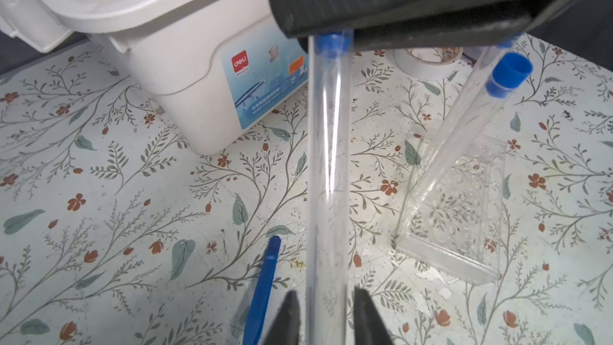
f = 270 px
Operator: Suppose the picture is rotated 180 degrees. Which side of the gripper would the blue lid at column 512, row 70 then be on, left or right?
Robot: Left.
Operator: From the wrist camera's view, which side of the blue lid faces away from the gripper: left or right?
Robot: Right.
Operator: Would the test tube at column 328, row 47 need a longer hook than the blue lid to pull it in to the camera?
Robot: No.
